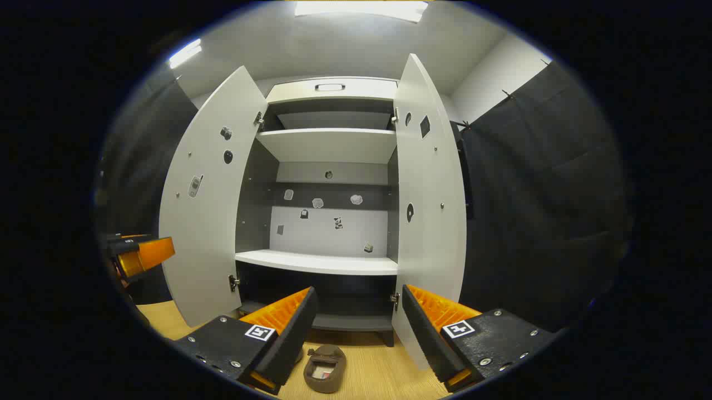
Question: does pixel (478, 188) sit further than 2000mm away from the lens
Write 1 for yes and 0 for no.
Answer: 0

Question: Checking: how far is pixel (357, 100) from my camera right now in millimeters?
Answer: ~529mm

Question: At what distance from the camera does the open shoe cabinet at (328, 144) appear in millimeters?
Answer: ~597mm

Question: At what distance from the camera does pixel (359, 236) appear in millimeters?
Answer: ~724mm

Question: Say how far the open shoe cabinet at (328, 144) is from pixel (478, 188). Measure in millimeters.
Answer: ~902mm

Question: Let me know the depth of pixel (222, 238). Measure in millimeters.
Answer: ~371mm

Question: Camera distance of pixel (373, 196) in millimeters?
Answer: ~759mm

